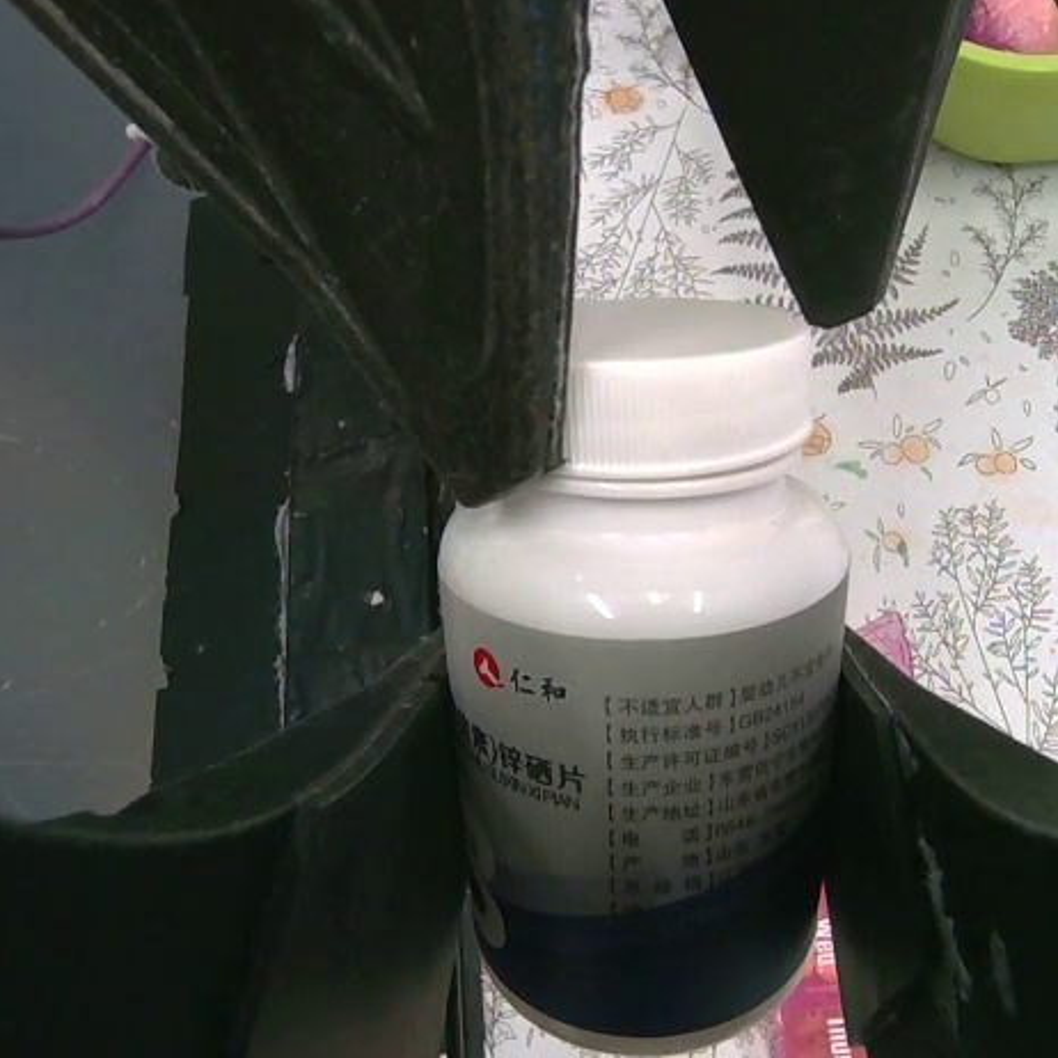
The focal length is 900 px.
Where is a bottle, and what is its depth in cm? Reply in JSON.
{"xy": [644, 605], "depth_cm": 9.2}
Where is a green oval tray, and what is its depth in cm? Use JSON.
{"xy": [1015, 108], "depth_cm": 37.5}
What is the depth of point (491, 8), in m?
0.06
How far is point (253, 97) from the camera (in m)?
0.08
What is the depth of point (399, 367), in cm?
8.7
